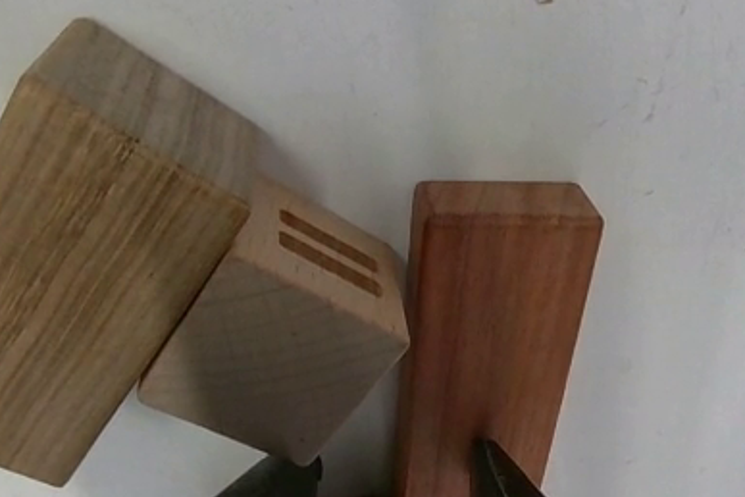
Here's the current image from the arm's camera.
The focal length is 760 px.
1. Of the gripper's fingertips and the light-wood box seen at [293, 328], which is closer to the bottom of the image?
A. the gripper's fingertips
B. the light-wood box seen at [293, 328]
A
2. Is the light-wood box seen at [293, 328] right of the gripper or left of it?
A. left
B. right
A
